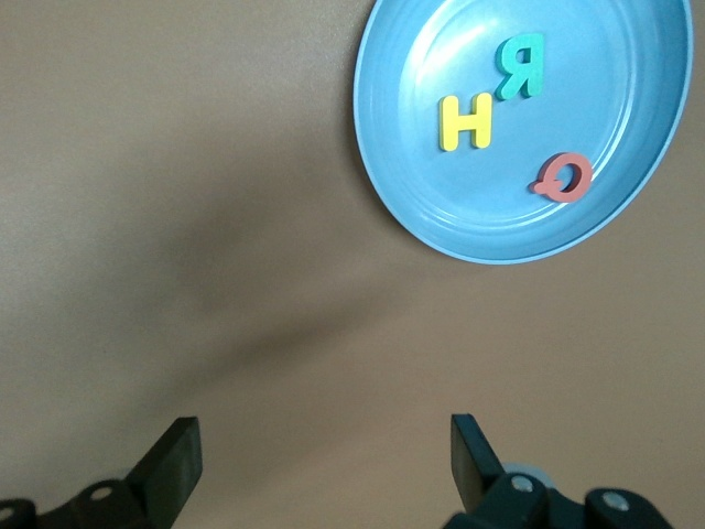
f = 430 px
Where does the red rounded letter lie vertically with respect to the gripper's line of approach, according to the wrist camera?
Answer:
104 millimeters up
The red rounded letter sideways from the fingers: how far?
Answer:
150 millimeters right
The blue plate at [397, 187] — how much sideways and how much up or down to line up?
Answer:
37 millimeters right and 95 millimeters up
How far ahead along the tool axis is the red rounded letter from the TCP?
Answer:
126 millimeters
